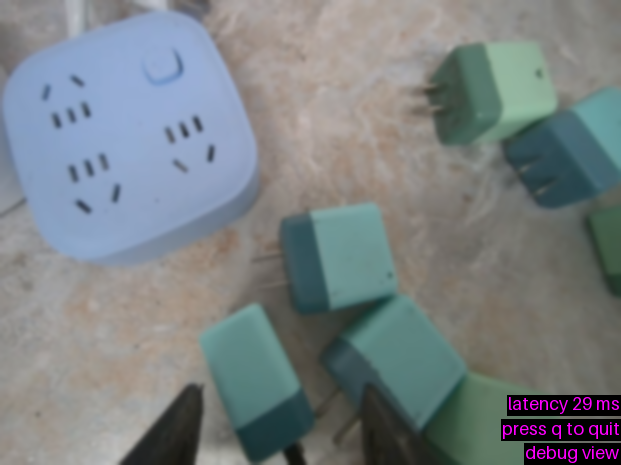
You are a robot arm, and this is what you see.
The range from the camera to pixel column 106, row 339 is 11.2 cm.
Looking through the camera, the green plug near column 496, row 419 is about 11.2 cm away.
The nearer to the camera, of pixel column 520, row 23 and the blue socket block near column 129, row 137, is the blue socket block near column 129, row 137.
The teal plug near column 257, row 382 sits 8.6 cm from the camera.
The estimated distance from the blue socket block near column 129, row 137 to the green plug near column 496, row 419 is 18.7 cm.
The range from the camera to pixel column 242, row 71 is 15.5 cm.
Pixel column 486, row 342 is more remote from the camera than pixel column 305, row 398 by 5.5 cm.
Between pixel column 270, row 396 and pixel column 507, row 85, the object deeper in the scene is pixel column 507, row 85.
